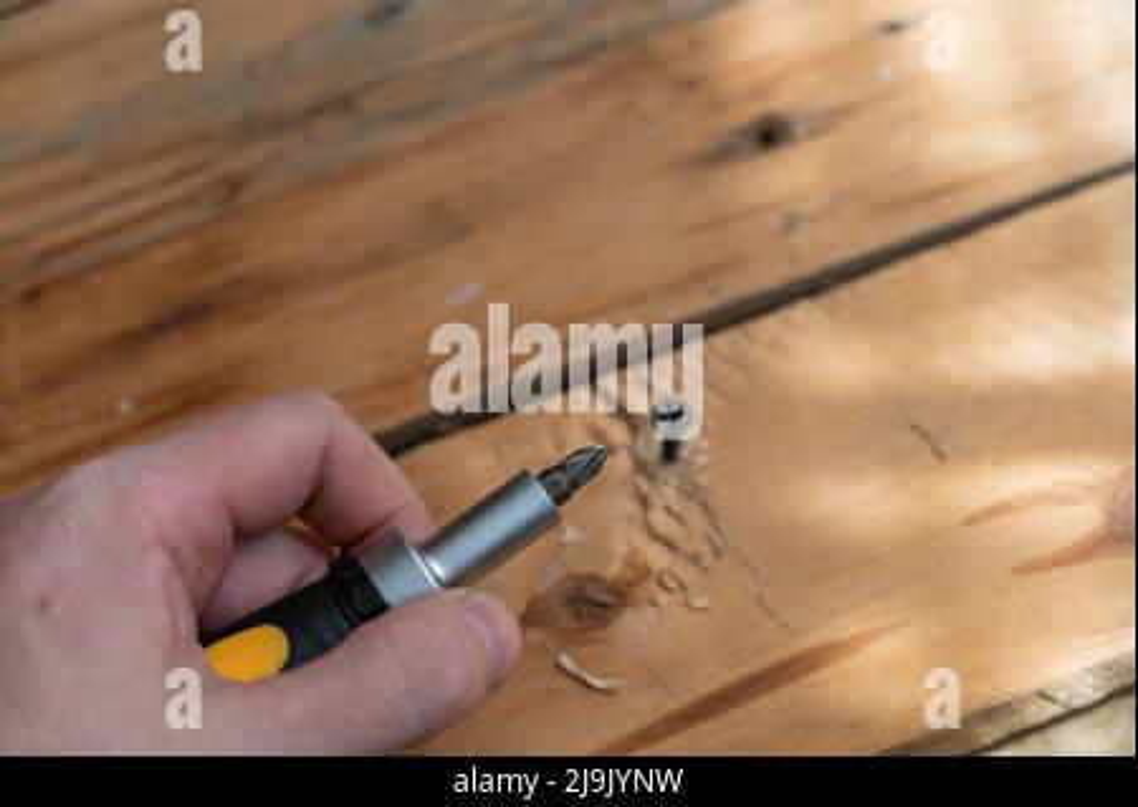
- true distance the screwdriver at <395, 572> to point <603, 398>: 0.12 m
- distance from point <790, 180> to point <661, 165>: 0.04 m
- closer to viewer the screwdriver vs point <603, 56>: the screwdriver
